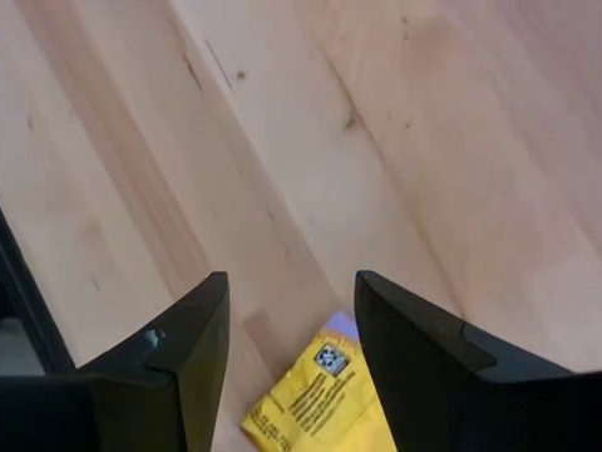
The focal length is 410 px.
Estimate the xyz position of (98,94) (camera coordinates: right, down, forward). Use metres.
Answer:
(-0.100, -0.065, 0.192)

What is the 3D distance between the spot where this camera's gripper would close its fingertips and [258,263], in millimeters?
72

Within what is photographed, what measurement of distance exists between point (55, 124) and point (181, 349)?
0.186 metres

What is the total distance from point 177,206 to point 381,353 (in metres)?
0.127

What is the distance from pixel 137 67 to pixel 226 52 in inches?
1.80

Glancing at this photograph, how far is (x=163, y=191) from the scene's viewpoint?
187mm

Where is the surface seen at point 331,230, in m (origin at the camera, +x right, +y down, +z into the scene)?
(0.012, 0.002, 0.172)

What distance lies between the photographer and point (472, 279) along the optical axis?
162 millimetres

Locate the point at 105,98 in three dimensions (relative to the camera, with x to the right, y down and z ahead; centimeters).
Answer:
(-9.6, -6.2, 19.1)

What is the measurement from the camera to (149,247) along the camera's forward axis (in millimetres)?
191

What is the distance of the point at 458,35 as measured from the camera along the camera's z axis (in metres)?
0.158

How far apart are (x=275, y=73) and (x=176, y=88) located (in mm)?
47

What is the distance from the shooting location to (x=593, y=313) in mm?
154

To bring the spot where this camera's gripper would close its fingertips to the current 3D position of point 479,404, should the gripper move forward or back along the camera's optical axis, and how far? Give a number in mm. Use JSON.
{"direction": "back", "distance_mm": 50}

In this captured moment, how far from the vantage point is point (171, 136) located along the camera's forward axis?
0.607ft

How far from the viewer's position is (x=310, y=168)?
6.79 inches

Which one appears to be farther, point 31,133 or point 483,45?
point 31,133

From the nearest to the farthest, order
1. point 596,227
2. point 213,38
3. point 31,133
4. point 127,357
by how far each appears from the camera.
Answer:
point 127,357 < point 596,227 < point 213,38 < point 31,133

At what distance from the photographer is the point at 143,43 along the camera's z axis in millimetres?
185

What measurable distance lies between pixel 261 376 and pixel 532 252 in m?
0.120

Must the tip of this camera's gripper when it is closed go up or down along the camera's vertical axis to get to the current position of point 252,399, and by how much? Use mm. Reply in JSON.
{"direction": "down", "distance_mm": 61}

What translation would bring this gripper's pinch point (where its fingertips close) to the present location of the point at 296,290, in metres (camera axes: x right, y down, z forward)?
(-0.003, 0.010, 0.067)

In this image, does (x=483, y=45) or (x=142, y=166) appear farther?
(x=142, y=166)

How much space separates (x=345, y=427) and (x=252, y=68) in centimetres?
15.4

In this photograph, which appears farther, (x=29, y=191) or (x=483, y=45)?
(x=29, y=191)

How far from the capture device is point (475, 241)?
0.161m

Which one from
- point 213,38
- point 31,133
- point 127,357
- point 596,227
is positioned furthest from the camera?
point 31,133
